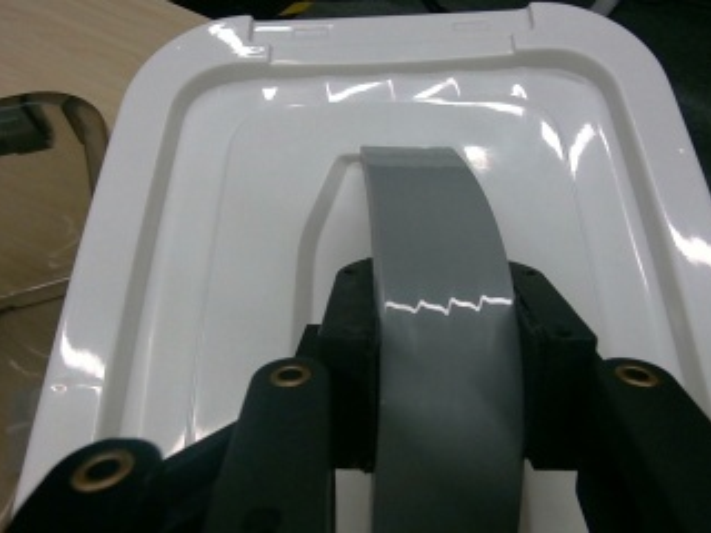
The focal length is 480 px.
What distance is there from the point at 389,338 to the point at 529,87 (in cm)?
12.3

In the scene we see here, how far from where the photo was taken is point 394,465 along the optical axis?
0.237 ft

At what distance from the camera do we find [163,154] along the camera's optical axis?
0.542 feet

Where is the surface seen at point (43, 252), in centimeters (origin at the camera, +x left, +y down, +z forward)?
(21.0, -1.0, 34.2)

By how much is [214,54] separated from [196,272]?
0.084m

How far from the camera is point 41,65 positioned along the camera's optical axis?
478 millimetres

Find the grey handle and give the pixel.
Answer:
(436, 289)

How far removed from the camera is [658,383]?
65mm

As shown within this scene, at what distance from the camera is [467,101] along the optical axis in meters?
0.161

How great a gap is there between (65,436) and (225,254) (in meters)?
0.062

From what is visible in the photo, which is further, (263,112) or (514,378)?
(263,112)

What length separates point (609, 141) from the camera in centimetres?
14.3

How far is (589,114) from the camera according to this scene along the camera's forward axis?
0.494 ft

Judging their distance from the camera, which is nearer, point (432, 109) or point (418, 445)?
point (418, 445)

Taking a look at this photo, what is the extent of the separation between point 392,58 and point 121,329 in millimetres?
120

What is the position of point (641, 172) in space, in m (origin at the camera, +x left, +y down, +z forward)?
(-0.079, -0.026, 0.127)

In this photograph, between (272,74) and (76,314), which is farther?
(272,74)

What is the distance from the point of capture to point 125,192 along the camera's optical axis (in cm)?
15.4
